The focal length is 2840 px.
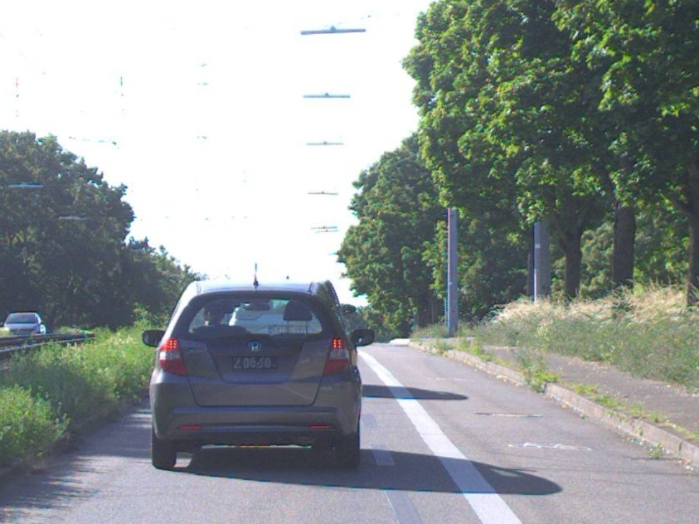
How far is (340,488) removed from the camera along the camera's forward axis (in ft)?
66.8

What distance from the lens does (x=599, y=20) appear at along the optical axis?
38067mm

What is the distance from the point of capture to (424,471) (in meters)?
22.4

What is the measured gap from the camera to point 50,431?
22.8 metres

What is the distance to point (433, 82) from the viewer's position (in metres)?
72.0

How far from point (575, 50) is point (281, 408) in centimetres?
2575

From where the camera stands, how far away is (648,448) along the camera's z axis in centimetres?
2646

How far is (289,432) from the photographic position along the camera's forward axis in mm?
21368

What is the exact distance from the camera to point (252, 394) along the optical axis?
70.3 feet

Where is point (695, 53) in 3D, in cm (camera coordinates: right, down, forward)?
(416, -249, 3426)

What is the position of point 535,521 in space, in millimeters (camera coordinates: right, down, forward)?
(1167, 1623, 17841)

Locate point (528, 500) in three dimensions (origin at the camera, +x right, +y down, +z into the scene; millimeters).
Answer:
(1237, 1638, 19607)

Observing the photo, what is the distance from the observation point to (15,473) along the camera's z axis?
19.4 m
